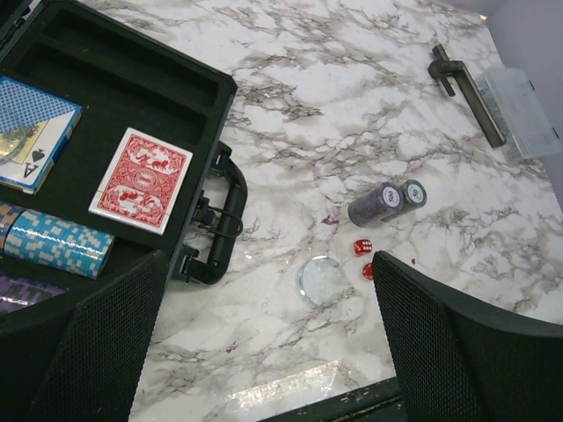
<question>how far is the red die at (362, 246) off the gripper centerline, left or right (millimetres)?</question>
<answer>Right: 110mm</answer>
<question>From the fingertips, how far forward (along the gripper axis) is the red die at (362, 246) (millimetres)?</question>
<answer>179mm</answer>
